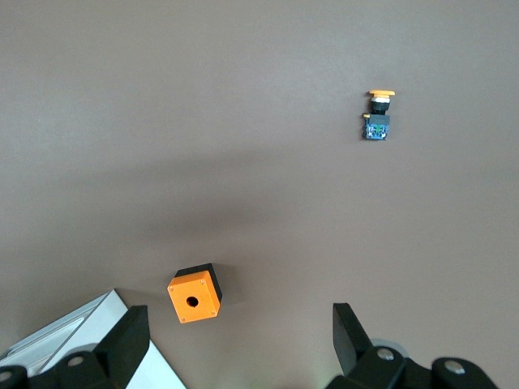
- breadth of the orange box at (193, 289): 3 inches
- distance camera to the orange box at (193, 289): 22 inches
